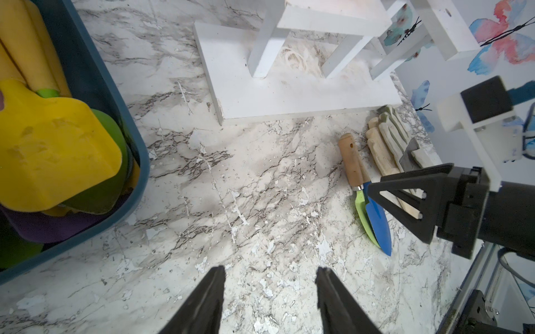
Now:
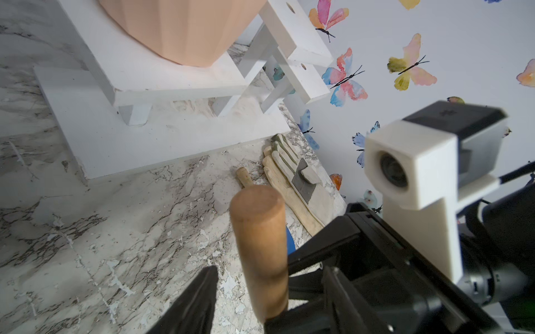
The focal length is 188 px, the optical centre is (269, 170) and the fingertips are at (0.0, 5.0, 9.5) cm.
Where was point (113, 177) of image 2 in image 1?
[239, 121]
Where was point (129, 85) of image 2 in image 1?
[296, 0]
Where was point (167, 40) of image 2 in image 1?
out of view
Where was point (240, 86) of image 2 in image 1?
[382, 21]
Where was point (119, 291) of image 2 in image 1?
[238, 218]
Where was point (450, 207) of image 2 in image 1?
out of view
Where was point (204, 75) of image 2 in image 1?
[353, 4]
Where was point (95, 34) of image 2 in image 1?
out of view
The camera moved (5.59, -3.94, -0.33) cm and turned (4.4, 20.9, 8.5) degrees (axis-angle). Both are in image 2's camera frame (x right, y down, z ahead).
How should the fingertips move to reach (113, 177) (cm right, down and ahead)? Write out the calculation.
Same point in image 1: (239, 121)
Lens distortion: small
With the camera's turn undone = (239, 121) rotated by (-4.4, -20.9, -8.5) degrees = (155, 141)
Shift in x = 155 - 113 = 42 px
Pixels from centre = 155 - 269 = -114 px
Depth = (focal length × move right - pixels from centre × move ahead) / shift = (188 × 5.59 - (-114) × (-0.33)) / 42 = (1050.92 - 37.62) / 42 = 1013.3 / 42 = 24.1 cm
Right of the camera ≈ -20.2 cm
Down from the camera ≈ 0.9 cm
Offset = (right, down, depth) - fingertips = (-20.2, 0.9, 24.1) - (0.0, 5.0, 9.5) = (-20.2, -4.1, 14.6) cm
Between the fingers? no
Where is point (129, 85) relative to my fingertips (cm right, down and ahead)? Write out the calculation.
Same point in image 1: (296, 0)
Lens distortion: small
With the camera's turn undone = (296, 0) rotated by (-4.4, -20.9, -8.5) degrees = (203, 22)
Shift in x = 203 - 129 = 74 px
Pixels from centre = 203 - 269 = -66 px
Depth = (focal length × move right - pixels from centre × move ahead) / shift = (188 × 5.59 - (-66) × (-0.33)) / 74 = (1050.92 - 21.78) / 74 = 1029.14 / 74 = 13.9 cm
Right of the camera ≈ -10.4 cm
Down from the camera ≈ -5.9 cm
Offset = (right, down, depth) - fingertips = (-10.4, -5.9, 13.9) - (0.0, 5.0, 9.5) = (-10.4, -10.9, 4.4) cm
Between the fingers? no
